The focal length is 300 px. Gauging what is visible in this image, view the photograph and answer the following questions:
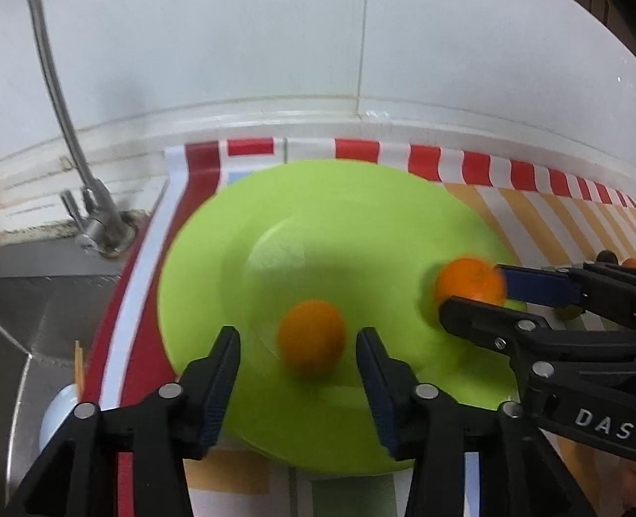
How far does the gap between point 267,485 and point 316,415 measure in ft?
0.133

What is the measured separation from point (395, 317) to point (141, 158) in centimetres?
25.6

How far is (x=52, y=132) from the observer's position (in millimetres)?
204

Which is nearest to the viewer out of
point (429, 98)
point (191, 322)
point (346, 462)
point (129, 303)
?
point (346, 462)

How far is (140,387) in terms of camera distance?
127 mm

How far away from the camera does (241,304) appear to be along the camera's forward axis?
158 mm

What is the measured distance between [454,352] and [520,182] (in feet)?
0.821

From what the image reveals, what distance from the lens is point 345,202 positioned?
0.220 meters

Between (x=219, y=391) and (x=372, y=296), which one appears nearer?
(x=219, y=391)

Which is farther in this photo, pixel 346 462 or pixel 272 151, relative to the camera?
pixel 272 151

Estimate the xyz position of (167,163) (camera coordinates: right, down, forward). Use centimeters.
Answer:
(-13.6, -8.7, 24.1)

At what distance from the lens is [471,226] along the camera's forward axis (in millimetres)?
197

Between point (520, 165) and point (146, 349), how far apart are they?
15.40 inches

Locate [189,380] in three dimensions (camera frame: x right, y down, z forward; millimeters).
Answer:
(-39, 38, 82)

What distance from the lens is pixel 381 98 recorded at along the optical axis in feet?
0.803

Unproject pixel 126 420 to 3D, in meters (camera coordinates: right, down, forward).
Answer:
(-0.053, 0.046, 0.064)

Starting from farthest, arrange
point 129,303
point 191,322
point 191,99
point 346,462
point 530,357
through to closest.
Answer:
point 191,99 > point 129,303 > point 191,322 > point 346,462 > point 530,357

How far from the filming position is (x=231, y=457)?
0.111 m

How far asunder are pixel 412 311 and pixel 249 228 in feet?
0.372

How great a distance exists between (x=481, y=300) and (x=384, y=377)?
2.99 inches

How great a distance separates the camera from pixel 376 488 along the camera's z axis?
0.104 metres

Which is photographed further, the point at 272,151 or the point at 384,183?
the point at 272,151

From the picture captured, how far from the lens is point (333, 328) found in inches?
5.03
